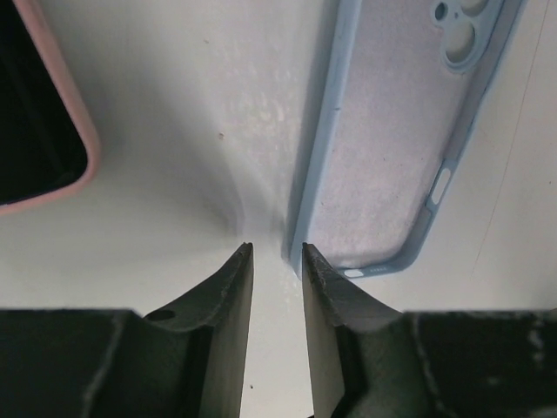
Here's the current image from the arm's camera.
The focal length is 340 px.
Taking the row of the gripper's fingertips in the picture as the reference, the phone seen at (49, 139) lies above it.
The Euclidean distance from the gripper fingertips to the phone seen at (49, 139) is 9.0 centimetres.
